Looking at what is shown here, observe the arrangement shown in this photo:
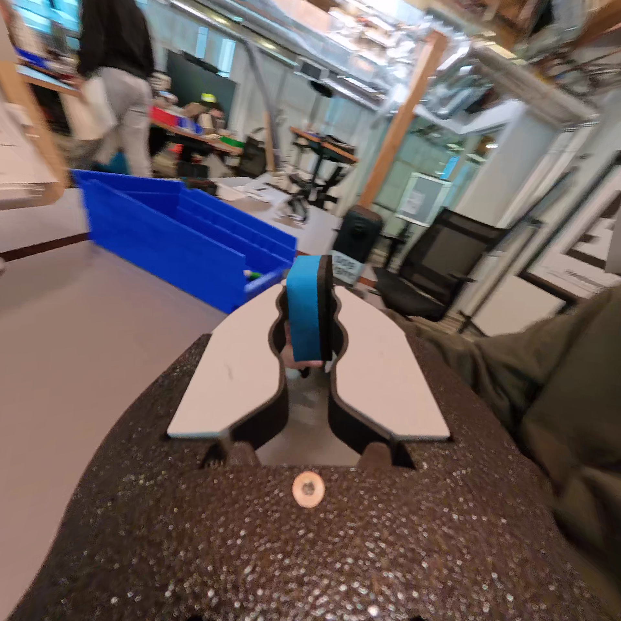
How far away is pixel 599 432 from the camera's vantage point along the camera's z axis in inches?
10.97

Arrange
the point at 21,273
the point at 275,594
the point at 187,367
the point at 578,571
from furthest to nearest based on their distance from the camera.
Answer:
the point at 21,273 > the point at 578,571 > the point at 187,367 > the point at 275,594

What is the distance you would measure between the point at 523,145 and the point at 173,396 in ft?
15.27

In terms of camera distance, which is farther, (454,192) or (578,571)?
(454,192)

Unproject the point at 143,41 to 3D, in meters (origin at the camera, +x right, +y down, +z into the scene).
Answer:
(-1.140, -1.836, 1.778)

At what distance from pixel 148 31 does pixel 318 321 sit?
281.5cm

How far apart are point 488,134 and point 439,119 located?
2.916ft

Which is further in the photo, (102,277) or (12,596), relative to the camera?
(102,277)

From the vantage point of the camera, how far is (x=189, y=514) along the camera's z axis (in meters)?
0.05

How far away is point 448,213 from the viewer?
175.4 centimetres

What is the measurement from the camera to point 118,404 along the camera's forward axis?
0.734 ft

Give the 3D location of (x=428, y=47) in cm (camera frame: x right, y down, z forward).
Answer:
(140.5, -313.7, 310.6)

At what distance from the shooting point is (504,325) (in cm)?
300.8

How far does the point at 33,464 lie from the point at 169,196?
1.636ft

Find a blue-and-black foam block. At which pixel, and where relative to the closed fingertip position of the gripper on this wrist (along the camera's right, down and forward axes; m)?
[307,312], offset (-0.001, 0.012, -0.015)

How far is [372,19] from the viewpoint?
3.82m

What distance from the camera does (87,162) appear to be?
2.33 metres

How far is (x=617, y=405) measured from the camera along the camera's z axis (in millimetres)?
275
